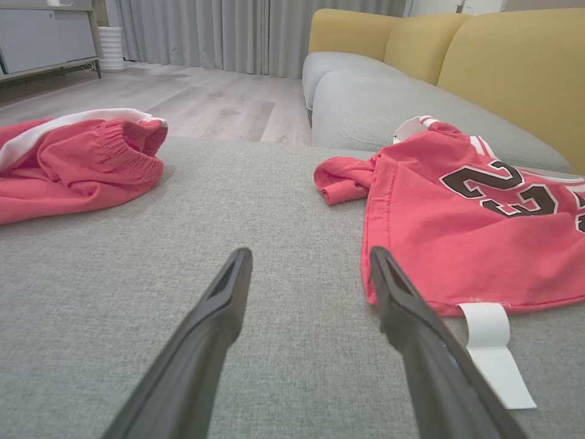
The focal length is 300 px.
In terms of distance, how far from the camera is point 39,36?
189.7 centimetres

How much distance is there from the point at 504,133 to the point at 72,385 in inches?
34.14

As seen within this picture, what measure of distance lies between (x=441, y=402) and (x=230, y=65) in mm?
3898

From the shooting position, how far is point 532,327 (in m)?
0.172

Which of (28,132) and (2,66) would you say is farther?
(2,66)

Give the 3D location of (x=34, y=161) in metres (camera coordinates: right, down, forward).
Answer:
(-0.219, -0.049, 0.259)

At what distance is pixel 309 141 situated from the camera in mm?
1610

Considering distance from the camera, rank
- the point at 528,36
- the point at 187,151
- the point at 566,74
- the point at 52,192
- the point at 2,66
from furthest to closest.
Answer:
the point at 2,66 > the point at 528,36 > the point at 566,74 > the point at 187,151 > the point at 52,192

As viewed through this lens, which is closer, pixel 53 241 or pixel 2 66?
pixel 53 241

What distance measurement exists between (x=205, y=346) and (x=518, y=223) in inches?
9.78

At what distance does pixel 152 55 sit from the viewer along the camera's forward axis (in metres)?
3.447

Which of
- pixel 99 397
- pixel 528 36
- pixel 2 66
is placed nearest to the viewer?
pixel 99 397

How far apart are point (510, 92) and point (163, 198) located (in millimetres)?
1148

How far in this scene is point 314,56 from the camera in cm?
225.5

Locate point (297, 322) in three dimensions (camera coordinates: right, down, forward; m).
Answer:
(0.003, 0.060, 0.170)

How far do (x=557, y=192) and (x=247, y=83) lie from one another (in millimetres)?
2966

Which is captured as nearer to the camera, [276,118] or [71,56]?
[276,118]

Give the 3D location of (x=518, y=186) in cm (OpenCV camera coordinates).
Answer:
(22.7, -3.4, 28.4)

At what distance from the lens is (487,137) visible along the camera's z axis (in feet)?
2.120

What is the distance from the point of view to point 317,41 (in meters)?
2.613

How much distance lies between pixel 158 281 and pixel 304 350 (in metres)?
0.101

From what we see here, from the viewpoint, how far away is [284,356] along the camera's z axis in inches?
6.08

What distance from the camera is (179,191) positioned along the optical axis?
0.922 ft
